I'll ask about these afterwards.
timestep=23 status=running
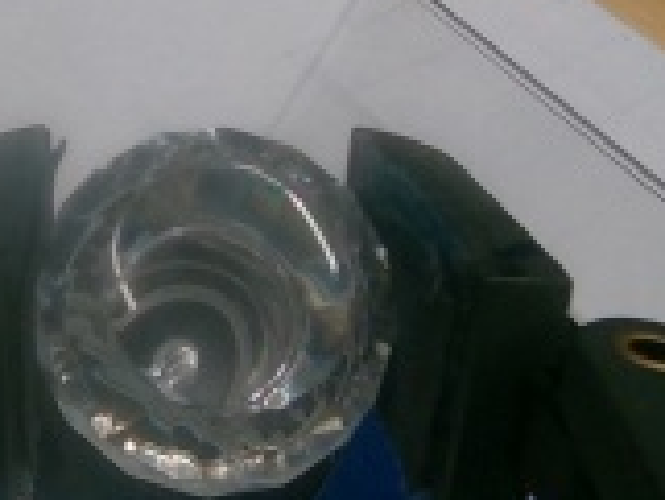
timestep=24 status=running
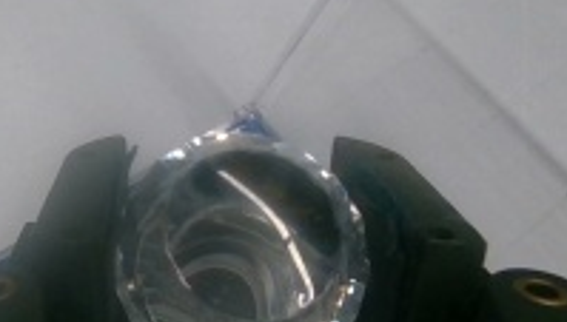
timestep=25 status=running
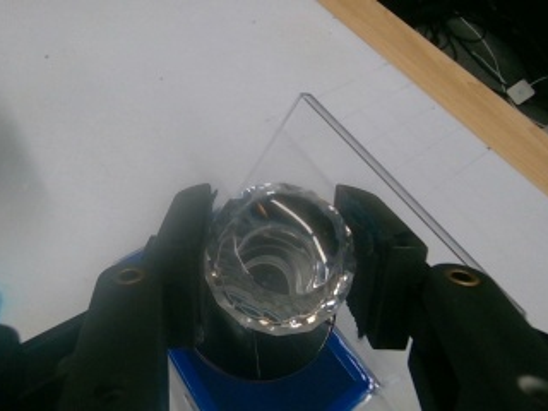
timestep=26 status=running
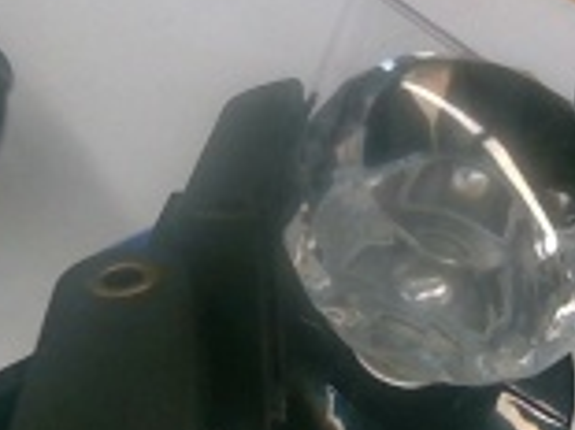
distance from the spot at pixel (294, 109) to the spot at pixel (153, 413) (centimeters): 4.8
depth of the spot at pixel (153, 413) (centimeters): 6.0
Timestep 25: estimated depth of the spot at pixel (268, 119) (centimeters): 30.5
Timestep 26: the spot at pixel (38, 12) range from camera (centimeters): 43.1
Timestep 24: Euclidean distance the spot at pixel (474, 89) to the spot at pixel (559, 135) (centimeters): 2.8
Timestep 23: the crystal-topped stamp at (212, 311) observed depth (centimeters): 8.9
